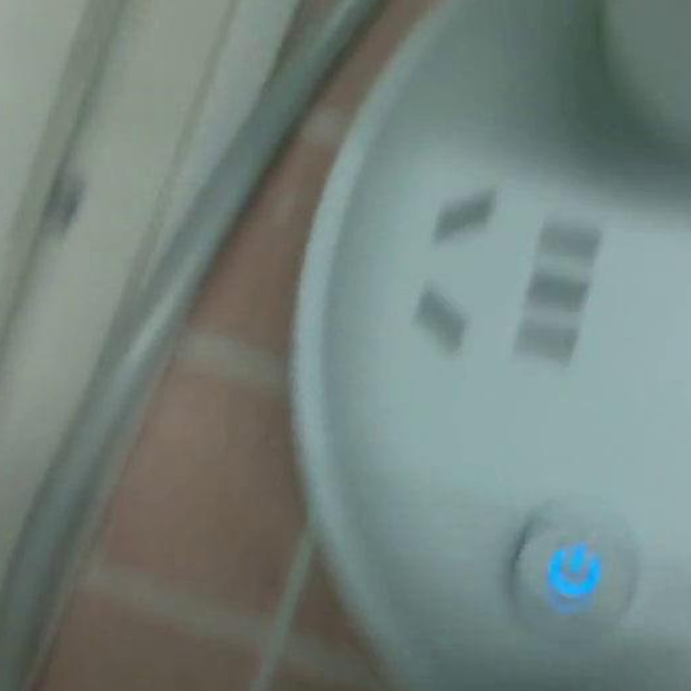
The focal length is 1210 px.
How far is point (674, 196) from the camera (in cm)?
15.5
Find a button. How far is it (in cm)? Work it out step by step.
Position in the image: (575, 564)
Edge pixels: (570, 631), (581, 510)
Apparent size = sqrt((581 - 570)**2 + (631 - 510)**2) = 121 px
Actual size ~ 1.5 cm
Distance from the camera = focal length * actual size / apparent size = 1210 * 1.5 / 121 = 15.0 cm
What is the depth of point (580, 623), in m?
0.154
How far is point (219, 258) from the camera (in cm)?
19.3
